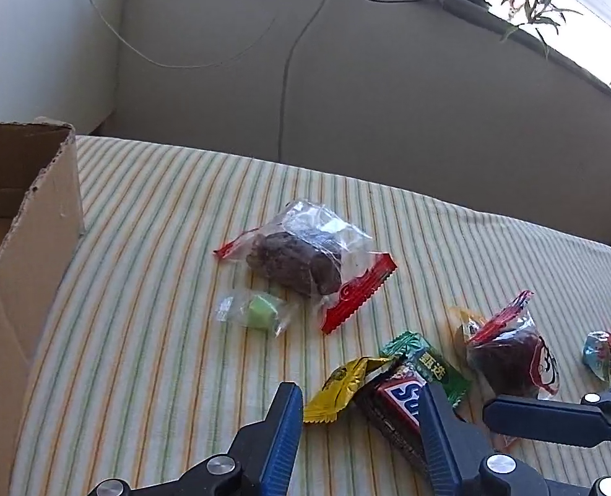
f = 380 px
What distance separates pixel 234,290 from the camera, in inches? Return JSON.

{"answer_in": 7.7}

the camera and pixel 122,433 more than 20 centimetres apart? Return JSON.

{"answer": false}

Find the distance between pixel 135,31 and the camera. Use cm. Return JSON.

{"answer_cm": 51.0}

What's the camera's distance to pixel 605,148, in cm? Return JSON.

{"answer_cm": 61.5}

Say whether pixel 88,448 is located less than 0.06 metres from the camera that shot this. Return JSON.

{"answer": false}

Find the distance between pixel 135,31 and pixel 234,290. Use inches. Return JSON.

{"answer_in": 21.6}

